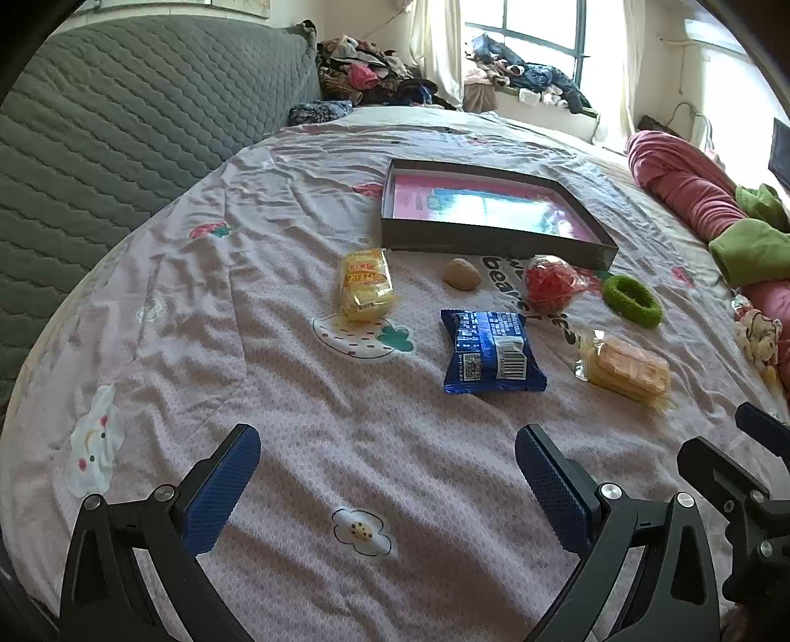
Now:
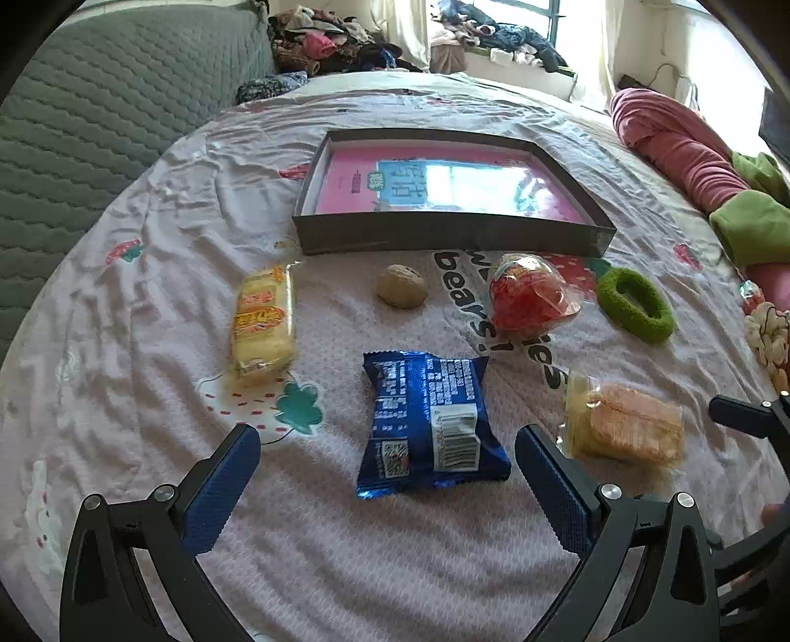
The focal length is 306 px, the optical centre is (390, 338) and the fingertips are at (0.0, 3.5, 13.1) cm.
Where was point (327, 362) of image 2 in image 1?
[413, 315]
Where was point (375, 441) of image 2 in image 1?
[458, 353]
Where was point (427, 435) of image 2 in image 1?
[492, 350]
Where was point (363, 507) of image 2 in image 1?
[447, 404]
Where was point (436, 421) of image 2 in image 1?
[498, 343]
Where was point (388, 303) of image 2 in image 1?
[452, 285]
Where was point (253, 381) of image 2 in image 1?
[356, 323]
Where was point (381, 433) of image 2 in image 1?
[463, 348]
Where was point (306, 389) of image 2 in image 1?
[400, 330]
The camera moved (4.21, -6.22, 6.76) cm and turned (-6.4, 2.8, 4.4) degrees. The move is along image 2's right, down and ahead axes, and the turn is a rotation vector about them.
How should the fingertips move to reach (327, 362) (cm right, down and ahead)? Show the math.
Match in image 1: (413, 315)
Lens distortion: small
Corrected for the turn = (413, 315) rotated by (6.4, -2.8, -4.4) degrees = (395, 279)
Shift in y = 279 − 362 = -83 px
Pixels from centre = 279 − 338 = -59 px
Depth = (focal length × move down − pixels from centre × move ahead) / shift = (306 × (-6.22) − (-59) × 6.76) / (-83) = (-1903.32 − (-398.84)) / (-83) = -1504.48 / (-83) = 18.1 cm
Right of the camera = (x − centre x) × depth / focal length = (327 − 390) × 18.1 / 306 = -3.7 cm
Down from the camera = (y − centre y) × depth / focal length = (362 − 338) × 18.1 / 306 = 1.4 cm
From the fingertips = (right, down, depth) − fingertips = (-3.7, 1.4, 18.1) − (0.0, 3.5, 13.1) = (-3.7, -2.1, 5.0) cm
Between the fingers? no
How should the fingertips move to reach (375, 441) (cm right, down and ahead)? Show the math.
Match in image 1: (458, 353)
Lens distortion: small
Corrected for the turn = (458, 353) rotated by (6.4, -2.8, -4.4) degrees = (442, 314)
Shift in y = 314 − 441 = -127 px
Pixels from centre = 314 − 338 = -24 px
Depth = (focal length × move down − pixels from centre × move ahead) / shift = (306 × (-6.22) − (-24) × 6.76) / (-127) = (-1903.32 − (-162.24)) / (-127) = -1741.08 / (-127) = 13.7 cm
Right of the camera ≈ -0.7 cm
Down from the camera ≈ 4.8 cm
From the fingertips = (right, down, depth) − fingertips = (-0.7, 4.8, 13.7) − (0.0, 3.5, 13.1) = (-0.7, 1.3, 0.6) cm
Between the fingers? maybe
